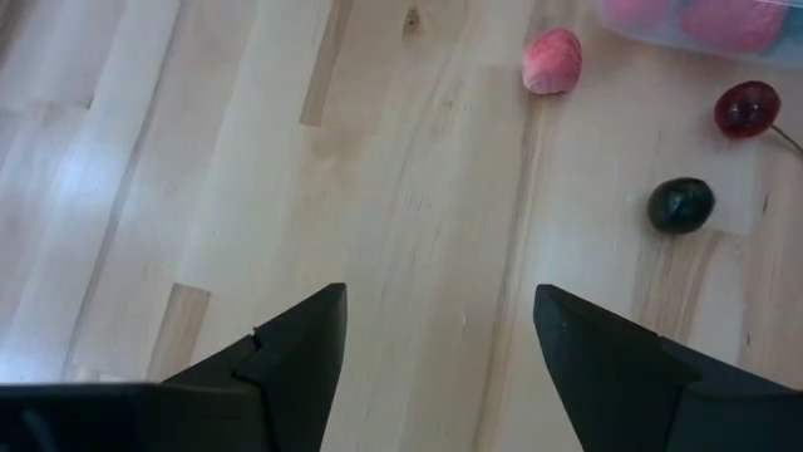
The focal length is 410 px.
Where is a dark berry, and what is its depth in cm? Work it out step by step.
Position in the image: (680, 205)
Endpoints: (681, 177), (681, 234)
Apparent size = 234 - 177 = 57 px
Actual size: about 2.4 cm
Distance from the camera = focal length * actual size / apparent size = 410 * 2.4 / 57 = 17.3 cm
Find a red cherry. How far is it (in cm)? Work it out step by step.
Position in the image: (747, 107)
Endpoints: (735, 86), (759, 133)
Apparent size = sqrt((759 - 735)^2 + (133 - 86)^2) = 53 px
Actual size: about 2.2 cm
Distance from the camera = focal length * actual size / apparent size = 410 * 2.2 / 53 = 17.0 cm
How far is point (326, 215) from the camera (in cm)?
20.6
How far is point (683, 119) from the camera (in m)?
0.190
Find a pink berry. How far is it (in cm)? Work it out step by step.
Position in the image: (551, 62)
Endpoints: (552, 29), (552, 93)
Apparent size = 93 - 29 = 64 px
Actual size: about 2.8 cm
Distance from the camera = focal length * actual size / apparent size = 410 * 2.8 / 64 = 17.9 cm
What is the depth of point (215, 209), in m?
0.215
